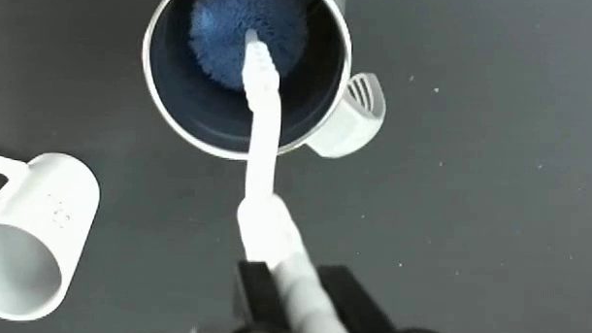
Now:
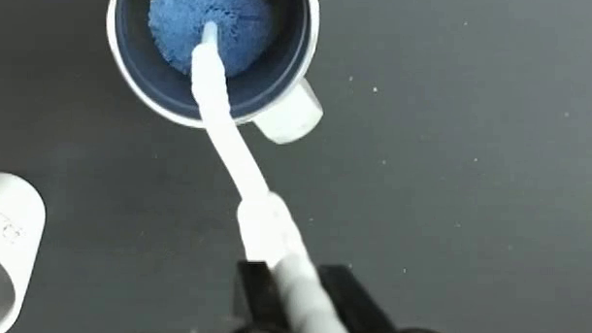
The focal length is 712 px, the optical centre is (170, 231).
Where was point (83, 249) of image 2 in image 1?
[135, 230]
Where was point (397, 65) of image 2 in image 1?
[462, 66]
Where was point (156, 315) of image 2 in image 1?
[203, 298]
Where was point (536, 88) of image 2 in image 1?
out of view
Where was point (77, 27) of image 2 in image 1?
[136, 16]
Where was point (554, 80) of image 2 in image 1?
out of view
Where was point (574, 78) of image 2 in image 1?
out of view
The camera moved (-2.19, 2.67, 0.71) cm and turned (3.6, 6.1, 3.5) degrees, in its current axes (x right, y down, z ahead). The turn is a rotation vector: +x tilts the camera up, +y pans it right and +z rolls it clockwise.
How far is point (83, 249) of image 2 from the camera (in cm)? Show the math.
In image 1: (135, 230)
Lens distortion: small
Without the rotation = (135, 230) rotated by (-3.6, -6.1, -3.5) degrees = (60, 280)
Disparity in y = 280 − 249 = 31 px
Pixels from centre = 280 − 231 = 49 px
Depth = (focal length × move down − pixels from centre × move ahead) ÷ disparity = (712 × 2.67 − 49 × 0.71) ÷ 31 = (1901.04 − 34.79) ÷ 31 = 1866.25 ÷ 31 = 60.2 cm
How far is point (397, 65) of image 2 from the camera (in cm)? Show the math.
In image 1: (462, 66)
Lens distortion: small
Without the rotation = (462, 66) rotated by (-3.6, -6.1, -3.5) degrees = (365, 103)
Disparity in y = 103 − 65 = 38 px
Pixels from centre = 103 − 231 = -128 px
Depth = (focal length × move down − pixels from centre × move ahead) ÷ disparity = (712 × 2.67 − (-128) × 0.71) ÷ 38 = (1901.04 − (-90.88)) ÷ 38 = 1991.92 ÷ 38 = 52.4 cm
